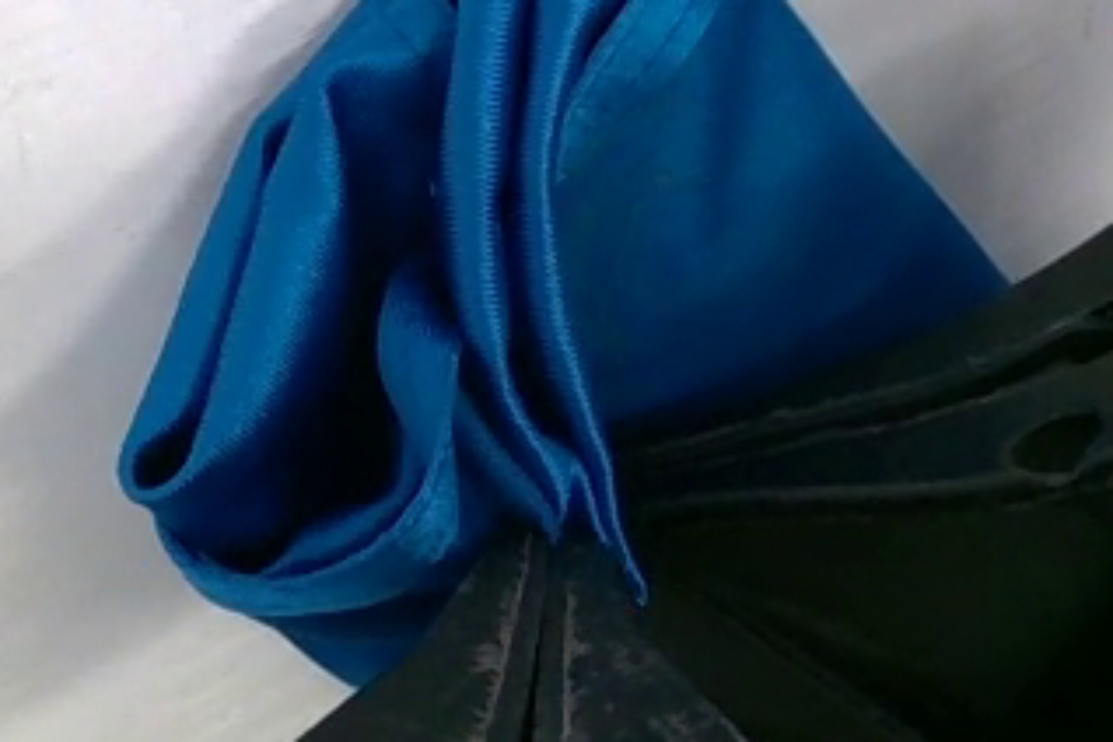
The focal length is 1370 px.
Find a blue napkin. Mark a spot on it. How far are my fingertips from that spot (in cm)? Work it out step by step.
Where the fingertips would meet: pixel (554, 561), depth ~ 14.9 cm
Blue napkin: pixel (572, 201), depth ~ 15.6 cm
Ahead = object depth - fingertip depth = 15.6 - 14.9 = 0.7 cm
Right of the fingertips ~ 0.2 cm
Down from the fingertips ~ -4.0 cm
Distance = sqrt(ahead**2 + right**2 + down**2) = sqrt(0.7**2 + 0.2**2 + (-4.0)**2) = 4.1 cm
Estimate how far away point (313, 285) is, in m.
0.14
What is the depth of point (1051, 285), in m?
0.15
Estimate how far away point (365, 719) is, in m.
0.09
